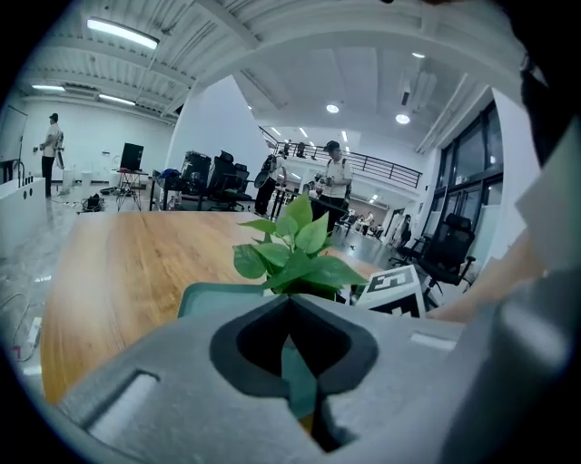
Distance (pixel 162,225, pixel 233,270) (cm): 35.3
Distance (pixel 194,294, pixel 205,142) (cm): 364.5
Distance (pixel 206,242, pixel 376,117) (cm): 737.4
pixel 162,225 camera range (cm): 39.7
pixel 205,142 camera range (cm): 255.0
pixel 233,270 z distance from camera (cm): 32.8
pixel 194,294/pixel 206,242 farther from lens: pixel 206,242
